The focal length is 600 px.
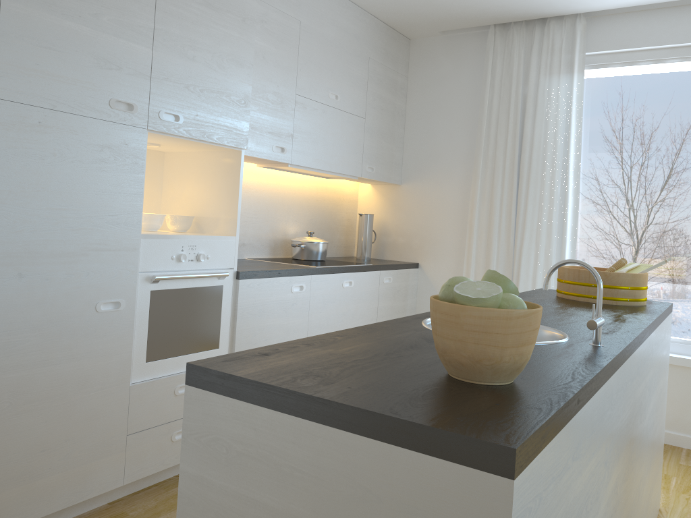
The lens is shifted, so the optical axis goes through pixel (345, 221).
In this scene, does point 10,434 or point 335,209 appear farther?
point 335,209

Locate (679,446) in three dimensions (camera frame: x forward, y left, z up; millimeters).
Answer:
(3609, -2021, -1363)

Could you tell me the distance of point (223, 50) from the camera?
276 cm

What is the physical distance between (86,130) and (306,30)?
1.77 meters

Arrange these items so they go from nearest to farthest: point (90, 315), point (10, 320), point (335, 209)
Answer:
1. point (10, 320)
2. point (90, 315)
3. point (335, 209)

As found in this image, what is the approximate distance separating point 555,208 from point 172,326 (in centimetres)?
260

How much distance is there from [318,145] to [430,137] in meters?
1.19

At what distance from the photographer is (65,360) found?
2178 mm

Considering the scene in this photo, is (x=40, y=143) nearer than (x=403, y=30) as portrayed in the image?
Yes

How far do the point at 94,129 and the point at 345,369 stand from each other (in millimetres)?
1584

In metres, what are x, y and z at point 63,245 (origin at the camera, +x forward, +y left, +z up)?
(2.15, 1.02, -0.09)

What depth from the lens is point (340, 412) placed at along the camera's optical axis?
2.94ft

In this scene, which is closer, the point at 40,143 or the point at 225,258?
the point at 40,143

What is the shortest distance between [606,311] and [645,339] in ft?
1.17

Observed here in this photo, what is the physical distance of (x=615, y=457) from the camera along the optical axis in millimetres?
1487

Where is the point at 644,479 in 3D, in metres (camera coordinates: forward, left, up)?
(2.12, -1.06, -0.92)

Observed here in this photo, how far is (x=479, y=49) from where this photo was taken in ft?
14.5

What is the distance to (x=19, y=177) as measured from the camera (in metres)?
2.01

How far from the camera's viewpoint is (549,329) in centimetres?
174

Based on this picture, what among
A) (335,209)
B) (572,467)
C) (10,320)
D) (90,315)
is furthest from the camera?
(335,209)

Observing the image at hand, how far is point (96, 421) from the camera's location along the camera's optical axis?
7.54ft

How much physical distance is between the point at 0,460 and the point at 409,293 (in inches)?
118

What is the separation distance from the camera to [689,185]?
3726mm
